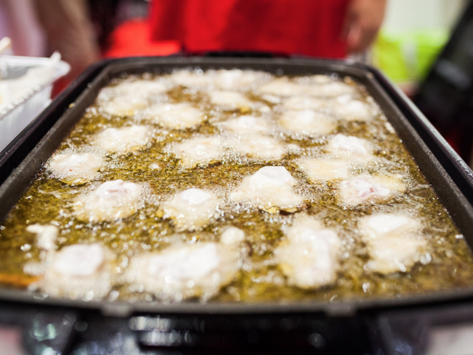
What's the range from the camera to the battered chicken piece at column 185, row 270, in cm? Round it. I'd say 28 cm.
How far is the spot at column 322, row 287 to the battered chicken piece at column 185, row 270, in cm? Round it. Just about 9 cm.
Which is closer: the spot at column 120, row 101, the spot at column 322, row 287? The spot at column 322, row 287 is the nearer one.
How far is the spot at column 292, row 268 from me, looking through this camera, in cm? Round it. That's 29 cm.
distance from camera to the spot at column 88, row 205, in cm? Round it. That's 32 cm.
